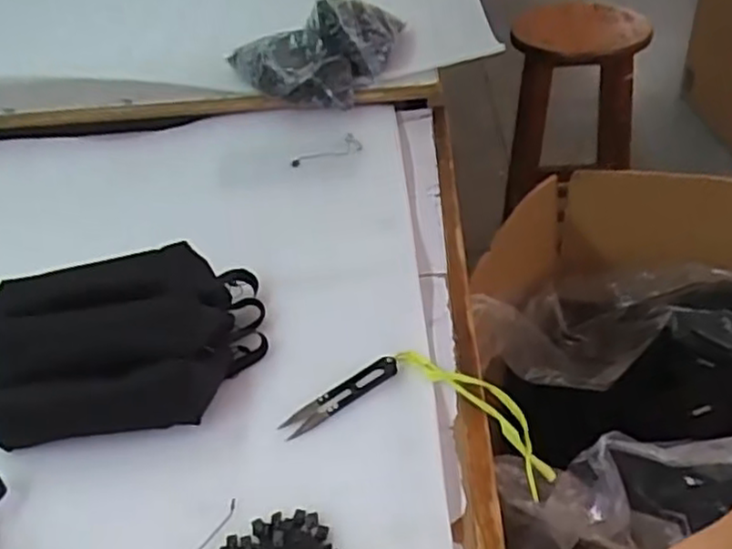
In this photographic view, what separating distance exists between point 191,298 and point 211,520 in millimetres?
175

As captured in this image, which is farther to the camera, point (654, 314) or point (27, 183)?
point (654, 314)

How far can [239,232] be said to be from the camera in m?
0.820

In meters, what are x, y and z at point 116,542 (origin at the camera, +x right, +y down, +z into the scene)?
(-0.166, 0.178, 0.479)

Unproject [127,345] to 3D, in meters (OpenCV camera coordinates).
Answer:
(-0.182, 0.054, 0.554)

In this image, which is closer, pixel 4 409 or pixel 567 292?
pixel 4 409

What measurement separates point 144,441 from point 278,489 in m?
0.113

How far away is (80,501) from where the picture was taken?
51.0 centimetres

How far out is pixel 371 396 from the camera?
1.852ft

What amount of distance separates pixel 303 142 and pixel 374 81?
0.455 feet

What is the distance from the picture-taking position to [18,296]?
584mm

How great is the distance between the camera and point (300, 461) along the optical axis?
52.2 centimetres

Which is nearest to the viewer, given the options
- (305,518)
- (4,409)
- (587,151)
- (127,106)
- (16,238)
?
(305,518)

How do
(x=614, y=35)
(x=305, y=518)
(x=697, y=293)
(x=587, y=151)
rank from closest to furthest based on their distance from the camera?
(x=305, y=518)
(x=697, y=293)
(x=614, y=35)
(x=587, y=151)

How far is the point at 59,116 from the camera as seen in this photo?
3.044 ft

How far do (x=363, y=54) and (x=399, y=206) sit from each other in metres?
0.224

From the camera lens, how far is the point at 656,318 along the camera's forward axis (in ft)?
3.703

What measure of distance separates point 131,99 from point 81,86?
60mm

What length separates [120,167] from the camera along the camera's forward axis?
84.6cm

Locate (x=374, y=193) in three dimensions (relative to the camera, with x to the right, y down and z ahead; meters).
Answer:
(0.010, -0.091, 0.819)

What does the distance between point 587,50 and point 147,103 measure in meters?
0.979

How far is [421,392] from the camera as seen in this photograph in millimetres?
558

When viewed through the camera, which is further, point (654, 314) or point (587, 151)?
point (587, 151)
